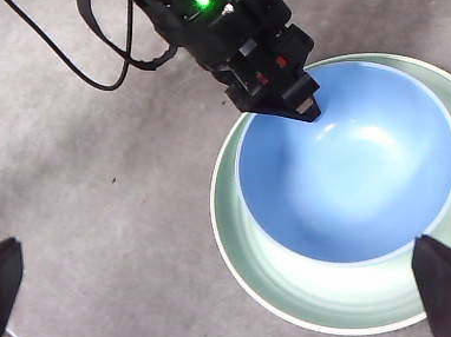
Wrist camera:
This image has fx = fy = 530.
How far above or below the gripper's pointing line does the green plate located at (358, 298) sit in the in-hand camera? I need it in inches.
Down 6.0 in
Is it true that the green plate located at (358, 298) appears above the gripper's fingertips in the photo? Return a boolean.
False
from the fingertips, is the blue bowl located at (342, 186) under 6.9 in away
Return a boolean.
False
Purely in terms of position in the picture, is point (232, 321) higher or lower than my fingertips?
Lower
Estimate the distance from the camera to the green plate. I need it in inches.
13.3 in
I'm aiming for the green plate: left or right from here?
Right
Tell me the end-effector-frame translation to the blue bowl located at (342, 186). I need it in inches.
Right 3.4 in / down 4.0 in / forward 8.9 in
